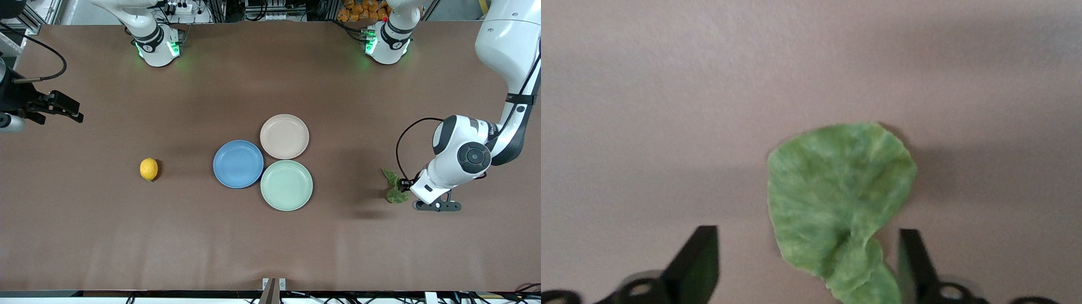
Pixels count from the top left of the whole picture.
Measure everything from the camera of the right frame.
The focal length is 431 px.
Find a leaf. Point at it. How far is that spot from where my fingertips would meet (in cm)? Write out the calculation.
Where the fingertips would meet: at (807, 259), depth ≈ 16.4 cm
Leaf: at (838, 208), depth ≈ 26.3 cm
Forward = object depth − fingertip depth = 26.3 − 16.4 = 9.9 cm
Right of the fingertips ≈ 1.3 cm
Down from the fingertips ≈ 0.6 cm
Straight-line distance = √(forward² + right² + down²) = √(9.9² + 1.3² + 0.6²) = 10.0 cm
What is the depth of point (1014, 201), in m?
0.26
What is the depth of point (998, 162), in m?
0.26
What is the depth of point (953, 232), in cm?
26.9
